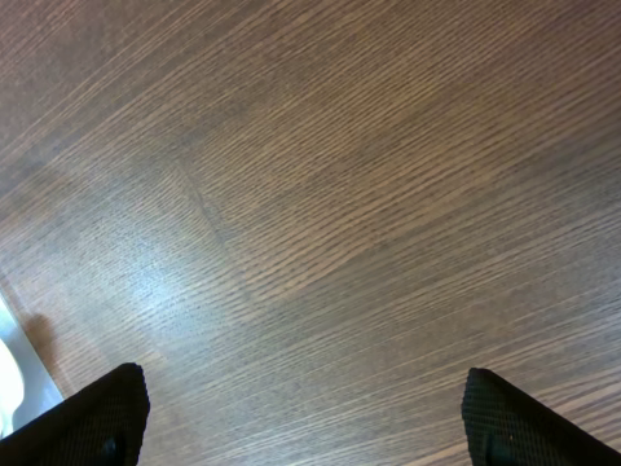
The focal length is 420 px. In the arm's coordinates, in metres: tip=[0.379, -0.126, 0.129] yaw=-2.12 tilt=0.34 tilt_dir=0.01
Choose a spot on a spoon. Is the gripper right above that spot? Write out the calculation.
Spoon: at (1, 374)
Spot straight below the gripper: (353, 260)
Offset right in the picture ≈ -0.231 m
Offset up in the picture ≈ -0.085 m
Picture right, in the arm's axes = (cos(yaw), sin(yaw)) = (cos(-2.12), sin(-2.12)) = (-0.522, -0.853)
Picture up, in the arm's axes = (-sin(yaw), cos(yaw)) = (0.853, -0.522)
Move = offset right × picture right + offset up × picture up = -0.231 × (-0.522, -0.853) + (-0.085) × (0.853, -0.522) = (0.048, 0.241) m
New position = tip + move = (0.379, -0.126) + (0.048, 0.241) = (0.427, 0.115) m
Distance to move = √(0.048² + 0.241²) = 0.246 m
Lined up (within 0.02 m)? 0.246 ≥ 0.02, so no
